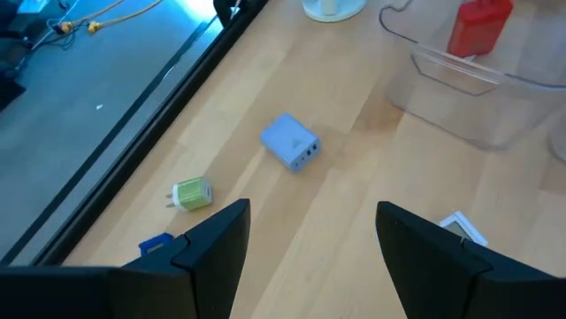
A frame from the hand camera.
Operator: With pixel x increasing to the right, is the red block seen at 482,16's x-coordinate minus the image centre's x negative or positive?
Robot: Positive
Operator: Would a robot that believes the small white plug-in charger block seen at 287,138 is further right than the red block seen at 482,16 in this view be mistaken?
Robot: Yes
